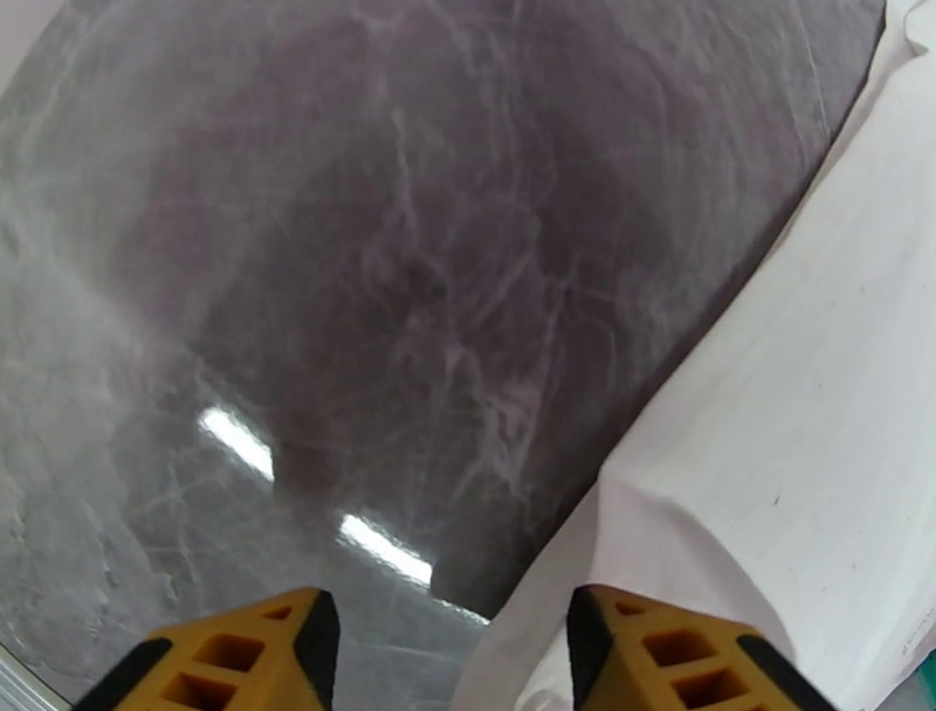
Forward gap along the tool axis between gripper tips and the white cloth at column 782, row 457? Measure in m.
0.036m.

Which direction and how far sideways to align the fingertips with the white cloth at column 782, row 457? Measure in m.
0.097m to the right to line up with the white cloth at column 782, row 457.

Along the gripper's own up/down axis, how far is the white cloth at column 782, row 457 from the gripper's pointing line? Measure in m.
Offset is 0.005m up.

